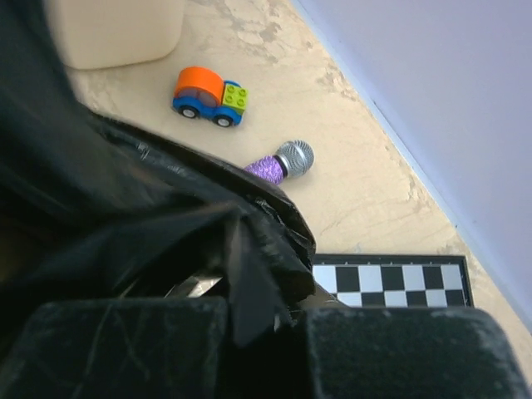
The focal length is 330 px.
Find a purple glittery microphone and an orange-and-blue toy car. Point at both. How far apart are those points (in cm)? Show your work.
Purple glittery microphone: at (293, 160), depth ~ 44.1 cm
Orange-and-blue toy car: at (205, 96), depth ~ 42.6 cm
Difference in the image plane ~ 14.1 cm
Depth difference = 44.1 - 42.6 = 1.5 cm
Distance = sqrt(difference in the image plane**2 + depth difference**2) = sqrt(14.1**2 + 1.5**2) = 14.2 cm
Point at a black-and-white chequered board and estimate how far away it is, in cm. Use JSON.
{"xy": [362, 280], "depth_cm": 44.6}
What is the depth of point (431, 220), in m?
0.537
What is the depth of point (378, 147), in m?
0.546
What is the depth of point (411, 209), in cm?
53.1
